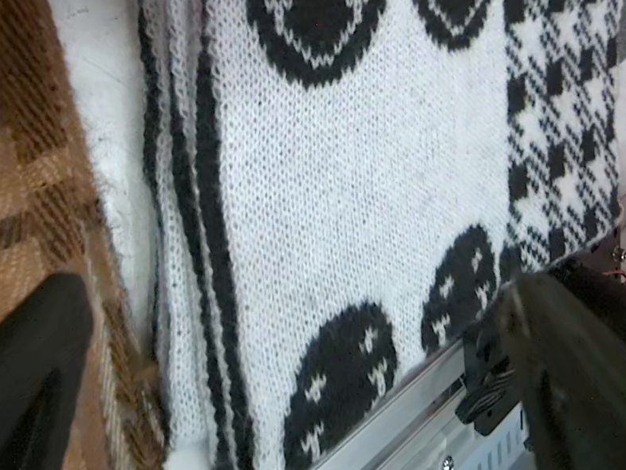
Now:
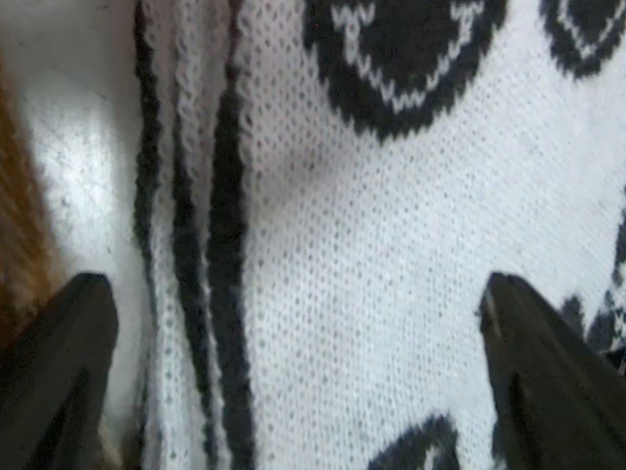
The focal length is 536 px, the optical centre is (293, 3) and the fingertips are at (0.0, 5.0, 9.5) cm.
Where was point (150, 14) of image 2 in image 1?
[149, 16]
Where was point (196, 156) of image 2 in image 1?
[185, 101]
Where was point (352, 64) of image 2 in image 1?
[280, 35]
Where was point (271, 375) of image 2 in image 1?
[243, 249]
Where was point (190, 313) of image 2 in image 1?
[186, 215]
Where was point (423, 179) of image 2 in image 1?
[339, 117]
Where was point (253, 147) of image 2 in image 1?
[221, 87]
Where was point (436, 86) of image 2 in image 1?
[341, 51]
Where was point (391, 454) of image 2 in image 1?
[336, 324]
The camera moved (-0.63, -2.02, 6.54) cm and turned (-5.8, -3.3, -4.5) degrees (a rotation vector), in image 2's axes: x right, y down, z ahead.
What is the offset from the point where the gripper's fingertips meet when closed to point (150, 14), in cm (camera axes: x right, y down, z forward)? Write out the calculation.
In image 1: (149, 16)
Lens distortion: small
Corrected for the turn = (149, 16) rotated by (5.8, 3.3, 4.5) degrees = (183, -48)
Disparity in y = -48 - 14 = -62 px
Pixels from centre = -48 - 3 = -51 px
Depth = (focal length · move down - pixels from centre · move ahead) / disparity = (536 · (-2.02) - (-51) · 6.54) / (-62) = (-1082.72 - (-333.54)) / (-62) = -749.18 / (-62) = 12.1 cm
Right of the camera = (x - centre x) · depth / focal length = (150 - 293) · 12.1 / 536 = -3.2 cm
Down from the camera = (y - centre y) · depth / focal length = (14 - 3) · 12.1 / 536 = 0.2 cm
From the fingertips = (right, down, depth) - fingertips = (-3.2, 0.2, 12.1) - (0.0, 5.0, 9.5) = (-3.2, -4.8, 2.6) cm
Between the fingers? no
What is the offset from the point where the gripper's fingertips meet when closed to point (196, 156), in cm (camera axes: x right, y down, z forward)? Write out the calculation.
In image 1: (185, 101)
Lens distortion: small
Corrected for the turn = (185, 101) rotated by (5.8, 3.3, 4.5) degrees = (213, 38)
Disparity in y = 38 - 156 = -118 px
Pixels from centre = 38 - 3 = 35 px
Depth = (focal length · move down - pixels from centre · move ahead) / disparity = (536 · (-2.02) - 35 · 6.54) / (-118) = (-1082.72 - 228.9) / (-118) = -1311.62 / (-118) = 11.1 cm
Right of the camera ≈ -2.0 cm
Down from the camera ≈ 3.0 cm
From the fingertips = (right, down, depth) - fingertips = (-2.0, 3.0, 11.1) - (0.0, 5.0, 9.5) = (-2.0, -2.0, 1.6) cm
Between the fingers? no
